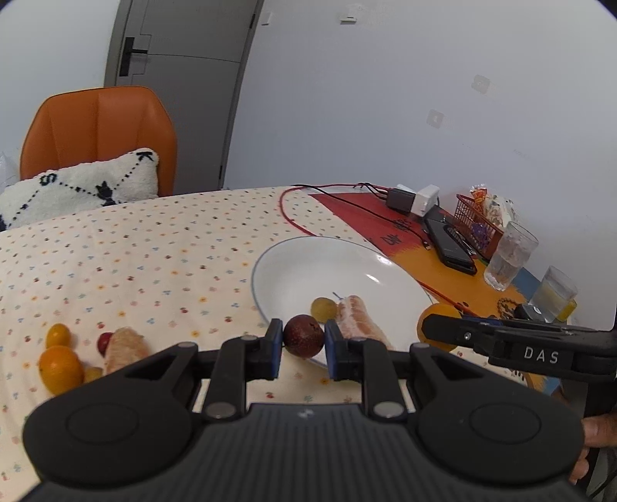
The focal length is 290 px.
Say whether the orange chair seen at column 96, row 131 is located less than 100 centimetres from the camera that shot this.
yes
Next, the distance between the small red basket seen at column 476, row 224 and the orange chair seen at column 96, row 131.
105.3 centimetres
How far would I have to move to get from the white cushion seen at column 81, row 185 to the small red fruit seen at column 103, row 342 in a straight line?
56.5 centimetres
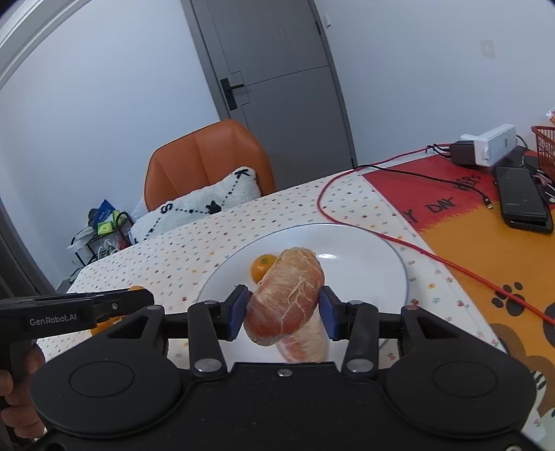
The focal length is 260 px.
Say whether the red-and-orange mat seen at column 479, row 250 is located less than 50 centimetres from the camera that shot this.
yes
Next, the distance between the spot at column 173, row 327 and the spot at column 345, row 44.
167.3 centimetres
How far would I have to move to get from the spot at column 170, row 355 to the grey door seen at column 278, row 87 in a straight line?
175.8 centimetres
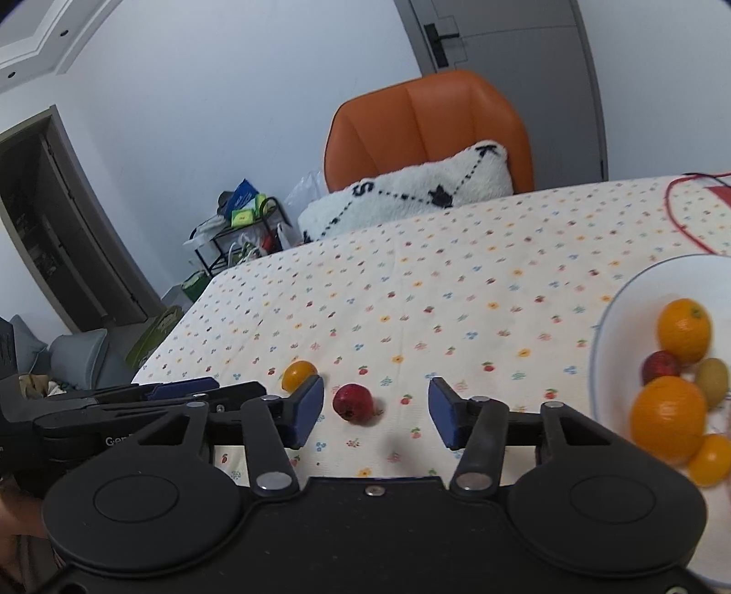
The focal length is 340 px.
Say whether the white plate seen at column 608, row 315 is located less than 7 centimetres from the camera that shot this.
no
Next, the distance between the spot at column 161, row 335 and the red fruit seen at column 352, row 401.
244.9 centimetres
How far would I have to move to get from the white plate seen at column 608, row 315 to the spot at column 170, row 110 in a straight line?
232.2 centimetres
